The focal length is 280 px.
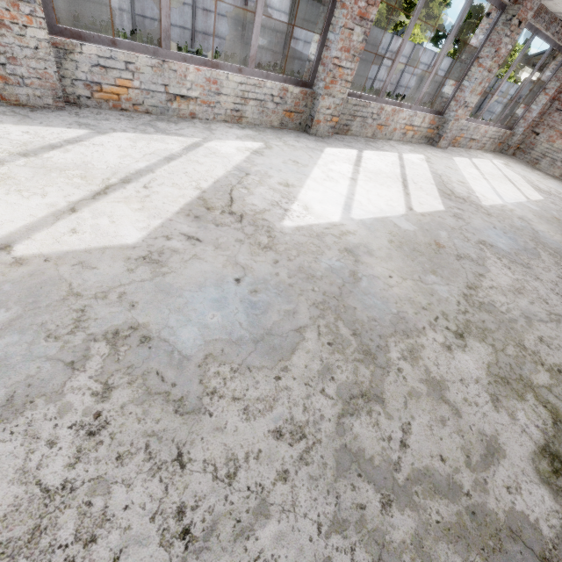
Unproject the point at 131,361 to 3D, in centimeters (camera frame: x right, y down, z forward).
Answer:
(-82, 44, 155)

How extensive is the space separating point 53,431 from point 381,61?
28.3m

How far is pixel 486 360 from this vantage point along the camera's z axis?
2273mm

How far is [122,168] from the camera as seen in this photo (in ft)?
9.61

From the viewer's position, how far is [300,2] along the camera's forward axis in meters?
16.5

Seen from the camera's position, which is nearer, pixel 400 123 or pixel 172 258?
pixel 172 258

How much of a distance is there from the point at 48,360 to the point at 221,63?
15.3ft

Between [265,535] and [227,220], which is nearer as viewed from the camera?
[265,535]

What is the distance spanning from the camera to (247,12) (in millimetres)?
15688

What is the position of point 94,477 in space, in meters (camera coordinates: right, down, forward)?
(-0.78, 0.82, 1.17)

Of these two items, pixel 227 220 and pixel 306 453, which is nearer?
pixel 306 453

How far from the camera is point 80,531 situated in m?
1.05

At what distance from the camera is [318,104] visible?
205 inches

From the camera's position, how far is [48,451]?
46.9 inches

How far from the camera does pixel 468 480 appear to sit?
5.10 feet

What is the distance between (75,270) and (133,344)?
2.38ft

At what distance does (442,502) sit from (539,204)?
7581mm

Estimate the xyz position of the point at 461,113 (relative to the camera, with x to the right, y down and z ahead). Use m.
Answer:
(4.74, -4.39, 7.38)

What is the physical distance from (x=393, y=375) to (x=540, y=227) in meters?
5.33

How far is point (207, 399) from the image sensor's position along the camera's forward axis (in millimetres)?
1508

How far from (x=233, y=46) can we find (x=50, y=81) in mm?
17366

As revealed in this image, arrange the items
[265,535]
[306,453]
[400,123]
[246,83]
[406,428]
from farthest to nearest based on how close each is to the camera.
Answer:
[400,123] → [246,83] → [406,428] → [306,453] → [265,535]

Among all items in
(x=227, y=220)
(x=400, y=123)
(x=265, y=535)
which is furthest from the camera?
(x=400, y=123)
